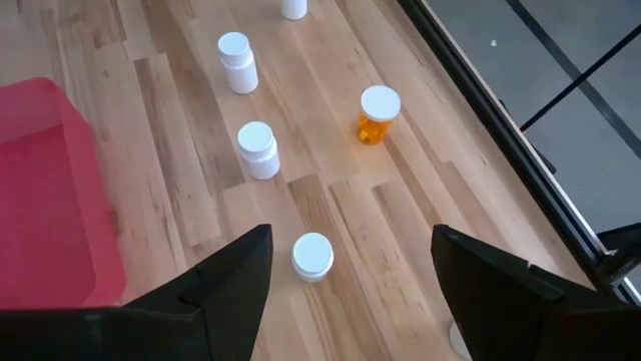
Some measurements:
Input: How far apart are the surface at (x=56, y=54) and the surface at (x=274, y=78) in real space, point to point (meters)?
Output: 0.301 meters
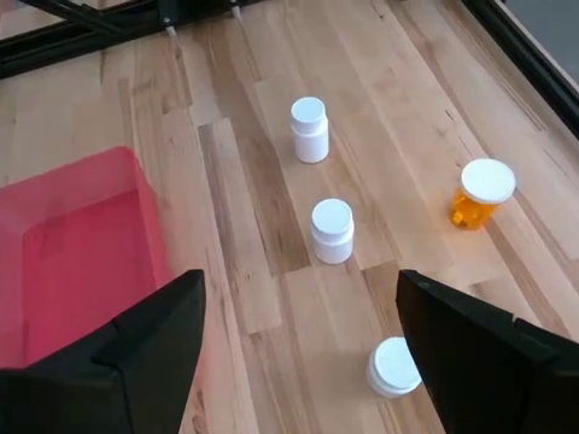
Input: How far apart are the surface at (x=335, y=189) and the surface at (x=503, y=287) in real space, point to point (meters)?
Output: 0.190 meters
